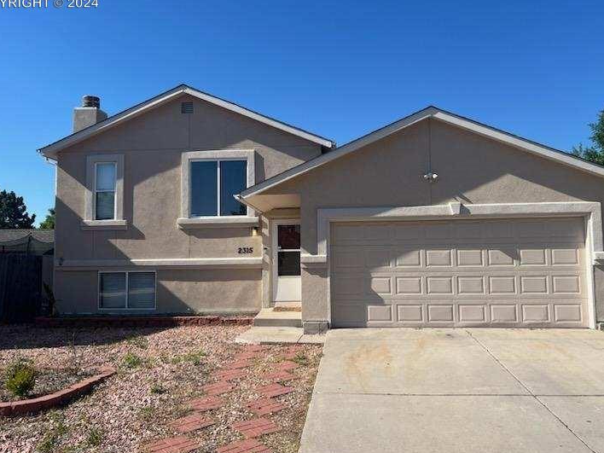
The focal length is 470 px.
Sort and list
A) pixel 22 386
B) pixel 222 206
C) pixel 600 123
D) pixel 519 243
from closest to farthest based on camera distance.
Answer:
pixel 22 386
pixel 519 243
pixel 222 206
pixel 600 123

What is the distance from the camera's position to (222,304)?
11.9 meters

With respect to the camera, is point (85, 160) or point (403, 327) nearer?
point (403, 327)

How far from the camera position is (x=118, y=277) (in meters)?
12.3

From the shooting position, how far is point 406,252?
371 inches

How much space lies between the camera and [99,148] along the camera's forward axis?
494 inches

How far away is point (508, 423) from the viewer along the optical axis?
4698 mm

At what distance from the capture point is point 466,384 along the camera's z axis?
5960 millimetres

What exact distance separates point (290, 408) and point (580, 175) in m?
7.39

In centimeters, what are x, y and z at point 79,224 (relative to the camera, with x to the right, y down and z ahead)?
(-586, -5, 1242)

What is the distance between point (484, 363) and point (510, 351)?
36.6 inches

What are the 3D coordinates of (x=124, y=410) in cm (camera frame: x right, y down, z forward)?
(-203, 211, 538)

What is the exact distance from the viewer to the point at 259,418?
503cm

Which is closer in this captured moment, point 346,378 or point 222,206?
point 346,378

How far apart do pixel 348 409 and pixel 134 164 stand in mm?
9506

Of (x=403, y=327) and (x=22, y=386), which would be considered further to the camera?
(x=403, y=327)

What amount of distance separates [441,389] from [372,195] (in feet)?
14.8

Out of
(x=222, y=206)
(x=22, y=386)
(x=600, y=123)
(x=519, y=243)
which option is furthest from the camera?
(x=600, y=123)

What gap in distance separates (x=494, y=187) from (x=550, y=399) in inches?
191

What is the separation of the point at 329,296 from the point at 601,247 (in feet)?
17.3

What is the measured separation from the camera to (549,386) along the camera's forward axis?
585cm

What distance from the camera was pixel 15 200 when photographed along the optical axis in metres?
62.3

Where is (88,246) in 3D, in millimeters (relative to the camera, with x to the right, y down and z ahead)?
(-5620, 515, 12389)
